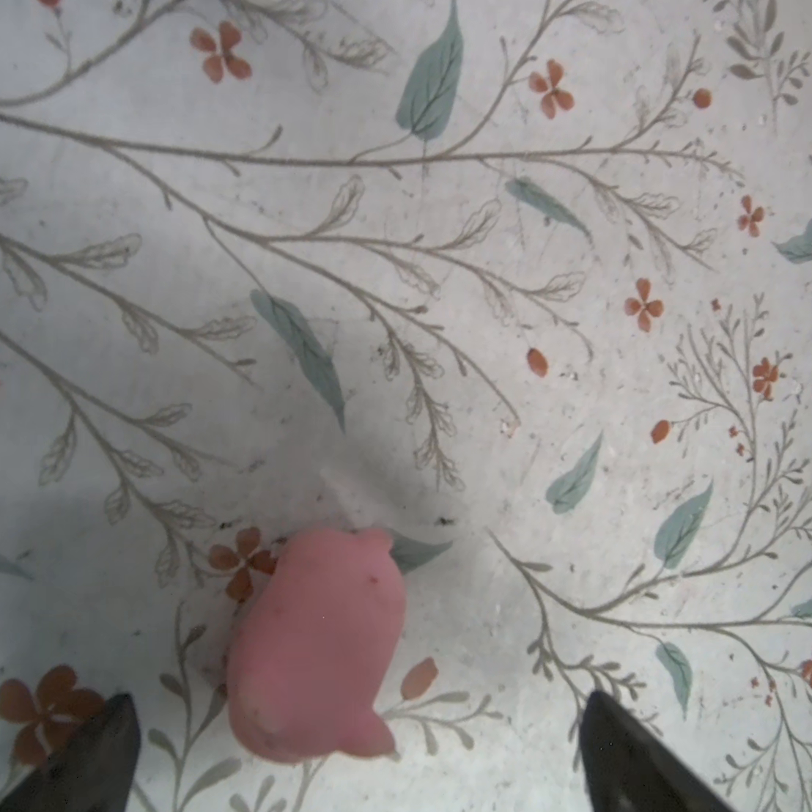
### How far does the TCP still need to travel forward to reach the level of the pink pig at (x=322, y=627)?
6mm forward.

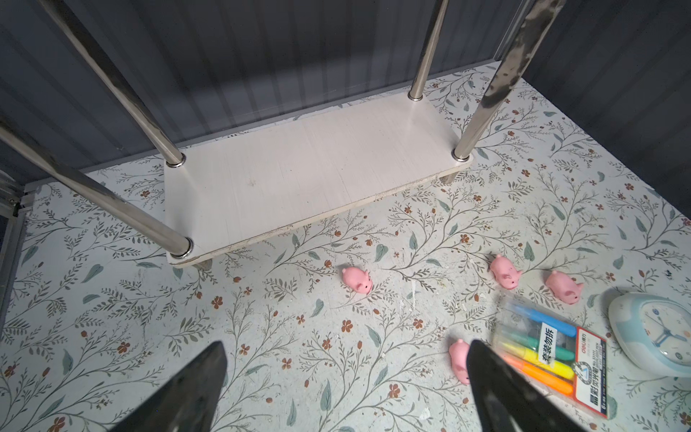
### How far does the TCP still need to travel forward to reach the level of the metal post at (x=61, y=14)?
236mm forward.

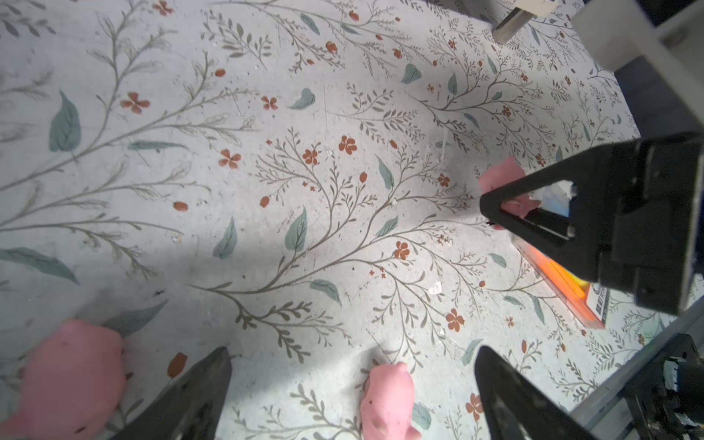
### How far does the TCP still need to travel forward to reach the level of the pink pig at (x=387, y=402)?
27mm forward.

